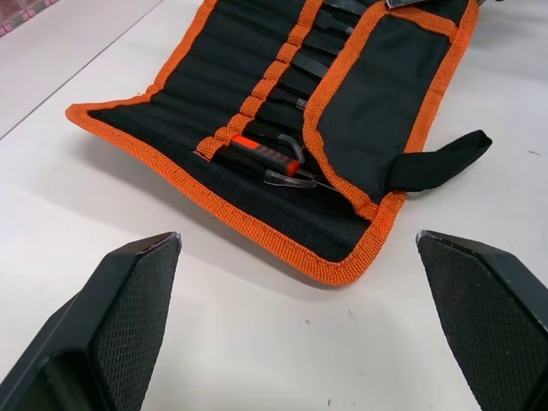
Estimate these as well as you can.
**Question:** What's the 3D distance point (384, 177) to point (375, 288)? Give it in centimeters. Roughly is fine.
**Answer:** 6 centimetres

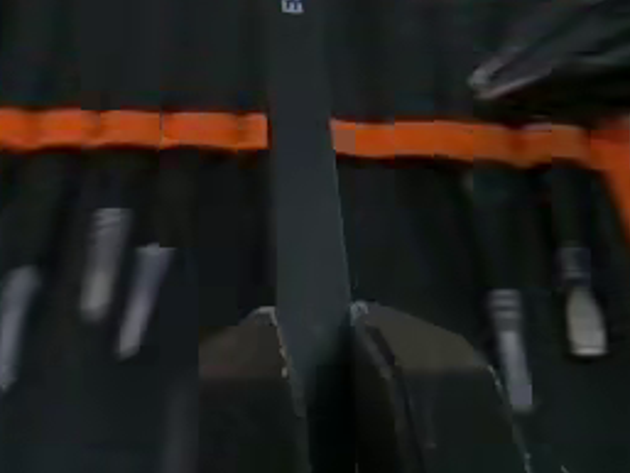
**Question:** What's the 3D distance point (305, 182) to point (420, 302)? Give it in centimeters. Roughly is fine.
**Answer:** 8 centimetres

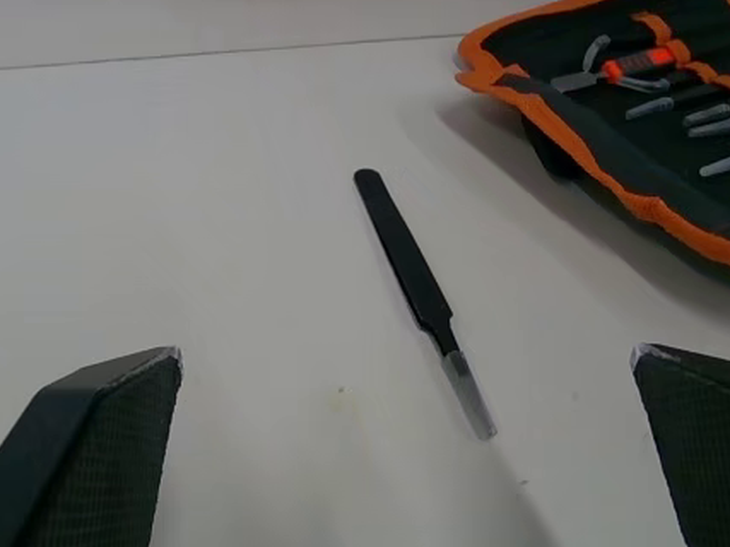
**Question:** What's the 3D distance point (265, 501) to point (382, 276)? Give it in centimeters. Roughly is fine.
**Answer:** 8 centimetres

